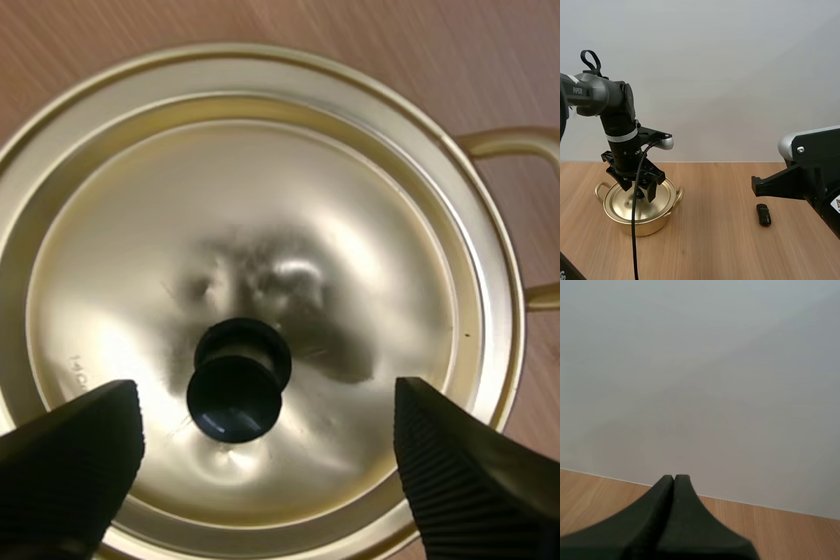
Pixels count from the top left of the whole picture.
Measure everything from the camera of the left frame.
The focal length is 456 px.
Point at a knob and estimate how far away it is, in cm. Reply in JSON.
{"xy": [237, 395], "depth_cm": 11.2}
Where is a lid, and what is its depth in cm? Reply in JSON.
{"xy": [283, 210], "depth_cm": 13.5}
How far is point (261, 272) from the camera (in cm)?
13.9
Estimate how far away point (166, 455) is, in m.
0.148
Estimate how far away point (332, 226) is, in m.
0.136
